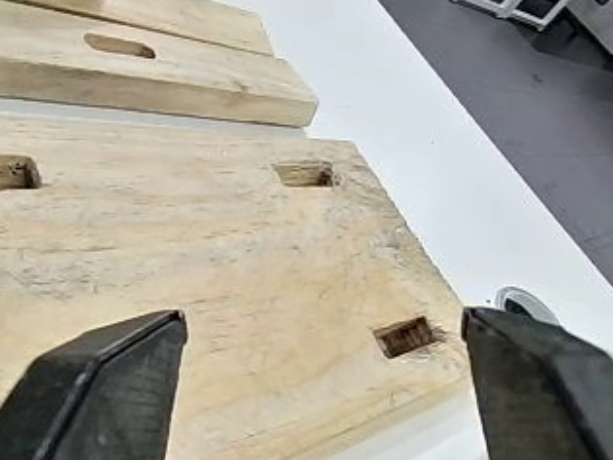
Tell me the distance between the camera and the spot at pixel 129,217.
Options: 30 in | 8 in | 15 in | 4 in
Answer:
8 in
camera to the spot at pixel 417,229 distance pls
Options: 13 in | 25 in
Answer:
13 in
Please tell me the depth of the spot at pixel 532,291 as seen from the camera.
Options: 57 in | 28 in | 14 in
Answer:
14 in
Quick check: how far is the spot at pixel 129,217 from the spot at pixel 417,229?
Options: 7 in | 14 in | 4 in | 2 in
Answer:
7 in
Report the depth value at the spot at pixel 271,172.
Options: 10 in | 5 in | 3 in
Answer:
10 in
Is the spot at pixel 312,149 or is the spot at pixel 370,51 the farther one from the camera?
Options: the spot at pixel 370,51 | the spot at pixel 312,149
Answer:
the spot at pixel 370,51
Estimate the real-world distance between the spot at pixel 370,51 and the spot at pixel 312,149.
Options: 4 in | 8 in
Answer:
8 in
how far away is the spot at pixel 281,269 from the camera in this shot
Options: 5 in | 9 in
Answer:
9 in
